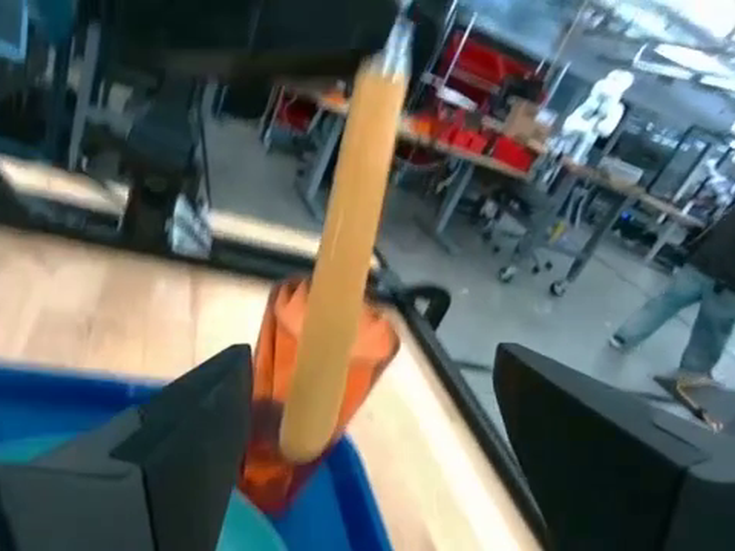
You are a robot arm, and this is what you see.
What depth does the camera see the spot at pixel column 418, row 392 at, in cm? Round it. Around 57 cm.
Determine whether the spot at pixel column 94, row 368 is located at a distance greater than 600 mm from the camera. No
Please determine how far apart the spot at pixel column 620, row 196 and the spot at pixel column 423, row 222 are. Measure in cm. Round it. My estimate is 158 cm.
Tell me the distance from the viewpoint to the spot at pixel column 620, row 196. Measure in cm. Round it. Roughly 414 cm from the viewpoint.
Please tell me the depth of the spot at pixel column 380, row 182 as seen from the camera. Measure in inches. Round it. Maybe 4 in.
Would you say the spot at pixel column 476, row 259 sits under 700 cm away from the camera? Yes
